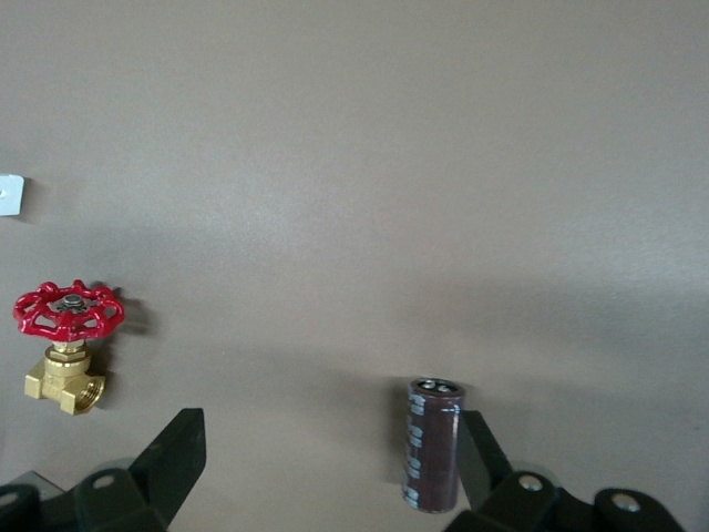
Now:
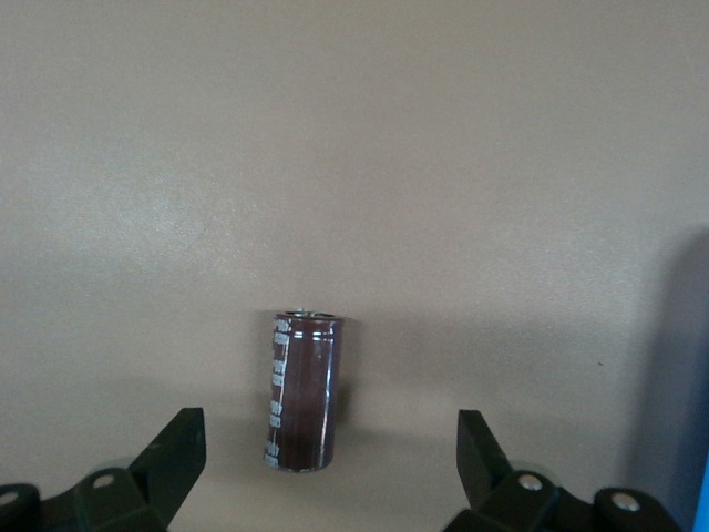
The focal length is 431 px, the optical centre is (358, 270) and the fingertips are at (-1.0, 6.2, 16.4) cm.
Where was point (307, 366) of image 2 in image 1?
[438, 432]
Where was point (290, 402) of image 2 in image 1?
[426, 460]
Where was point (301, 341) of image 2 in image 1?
[433, 413]
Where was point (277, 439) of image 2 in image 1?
[416, 487]
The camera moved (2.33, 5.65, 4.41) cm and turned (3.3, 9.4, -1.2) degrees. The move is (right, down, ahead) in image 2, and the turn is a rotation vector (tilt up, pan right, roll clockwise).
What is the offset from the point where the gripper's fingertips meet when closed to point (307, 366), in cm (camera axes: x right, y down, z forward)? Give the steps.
Same point in image 1: (438, 432)
Lens distortion: small
With the camera's turn undone = (438, 432) rotated by (-3.3, -9.4, 1.2) degrees = (364, 459)
Disparity in y = 459 − 366 = 93 px
Pixels from centre = 459 − 270 = 189 px
Depth = (focal length × move down − pixels from centre × move ahead) ÷ disparity = (431 × 5.65 − 189 × 4.41) ÷ 93 = (2435.15 − 833.49) ÷ 93 = 1601.66 ÷ 93 = 17.2 cm
Right of the camera = (x − centre x) × depth ÷ focal length = (307 − 358) × 17.2 ÷ 431 = -2.0 cm
Down from the camera = (y − centre y) × depth ÷ focal length = (366 − 270) × 17.2 ÷ 431 = 3.8 cm
From the fingertips = (right, down, depth) − fingertips = (-2.0, 3.8, 17.2) − (-1.0, 6.2, 16.4) = (-1.0, -2.4, 0.8) cm
Is that point where the fingertips would close? no
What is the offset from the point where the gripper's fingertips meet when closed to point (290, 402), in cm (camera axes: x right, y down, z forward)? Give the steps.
Same point in image 1: (426, 460)
Lens distortion: small
With the camera's turn undone = (426, 460) rotated by (-3.3, -9.4, 1.2) degrees = (351, 489)
Disparity in y = 489 − 402 = 87 px
Pixels from centre = 489 − 270 = 219 px
Depth = (focal length × move down − pixels from centre × move ahead) ÷ disparity = (431 × 5.65 − 219 × 4.41) ÷ 87 = (2435.15 − 965.79) ÷ 87 = 1469.36 ÷ 87 = 16.9 cm
Right of the camera = (x − centre x) × depth ÷ focal length = (290 − 358) × 16.9 ÷ 431 = -2.7 cm
Down from the camera = (y − centre y) × depth ÷ focal length = (402 − 270) × 16.9 ÷ 431 = 5.2 cm
From the fingertips = (right, down, depth) − fingertips = (-2.7, 5.2, 16.9) − (-1.0, 6.2, 16.4) = (-1.7, -1.0, 0.5) cm
Is that point where the fingertips would close? maybe
